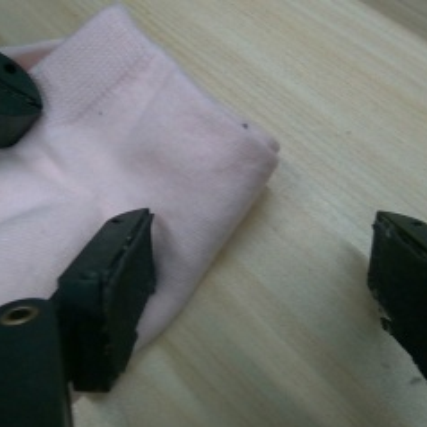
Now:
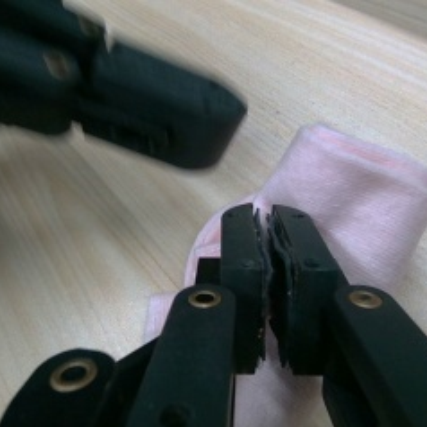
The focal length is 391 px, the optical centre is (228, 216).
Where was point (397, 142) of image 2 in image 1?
[257, 48]
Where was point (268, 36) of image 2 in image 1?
out of view
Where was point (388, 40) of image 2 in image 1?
out of view
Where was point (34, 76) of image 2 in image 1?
out of view
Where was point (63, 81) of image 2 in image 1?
moved
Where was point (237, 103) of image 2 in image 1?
moved
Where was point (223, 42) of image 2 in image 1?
out of view
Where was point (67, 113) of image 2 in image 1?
moved
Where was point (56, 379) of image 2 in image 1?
on the gripper
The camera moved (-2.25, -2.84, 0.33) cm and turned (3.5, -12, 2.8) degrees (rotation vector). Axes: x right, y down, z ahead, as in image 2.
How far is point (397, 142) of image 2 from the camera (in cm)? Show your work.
In image 1: (257, 48)
Lens distortion: small
With the camera's turn undone = (257, 48) rotated by (-3.5, 12, -2.8) degrees = (332, 67)
Parallax in y = 67 - 142 = -75 px
Pixels from centre = 67 - 216 = -149 px
Depth = (focal length · move down - pixels from centre · move ahead) / parallax = (391 · (-2.84) - (-149) · 0.33) / (-75) = (-1110.44 - (-49.17)) / (-75) = -1061.27 / (-75) = 14.2 cm
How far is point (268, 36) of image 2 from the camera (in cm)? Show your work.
In image 1: out of view, so can't triangulate
Depth ≈ 17.9 cm
